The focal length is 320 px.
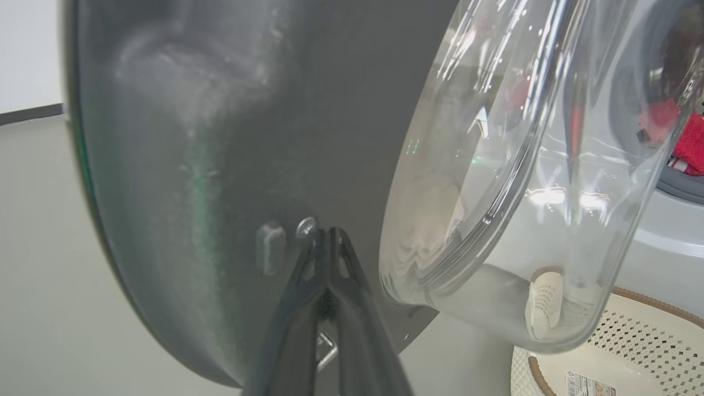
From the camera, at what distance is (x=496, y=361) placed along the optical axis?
0.531 metres

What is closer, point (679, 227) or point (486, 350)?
point (679, 227)

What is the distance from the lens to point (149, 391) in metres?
0.470

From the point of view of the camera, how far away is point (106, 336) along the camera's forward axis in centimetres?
51.4

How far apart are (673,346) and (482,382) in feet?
0.960

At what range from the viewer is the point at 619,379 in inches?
19.88

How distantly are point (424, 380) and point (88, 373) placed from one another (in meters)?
0.524

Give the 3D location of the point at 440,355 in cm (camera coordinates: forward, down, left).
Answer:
(53.6, 26.1, -14.5)

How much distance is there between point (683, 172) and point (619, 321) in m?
0.246

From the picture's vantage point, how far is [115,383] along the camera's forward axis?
46.8 centimetres

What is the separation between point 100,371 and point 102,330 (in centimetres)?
7.3

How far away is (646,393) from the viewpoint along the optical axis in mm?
488

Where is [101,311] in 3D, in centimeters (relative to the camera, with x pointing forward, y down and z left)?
(54.0, 20.7, 45.1)

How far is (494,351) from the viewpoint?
0.543 metres

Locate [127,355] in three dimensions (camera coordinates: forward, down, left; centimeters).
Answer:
(50.1, 26.2, 37.1)

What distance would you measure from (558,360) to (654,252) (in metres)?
0.220

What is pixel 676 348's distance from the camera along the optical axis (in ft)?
1.562

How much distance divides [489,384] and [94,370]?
0.619 m

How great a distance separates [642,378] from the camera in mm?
504
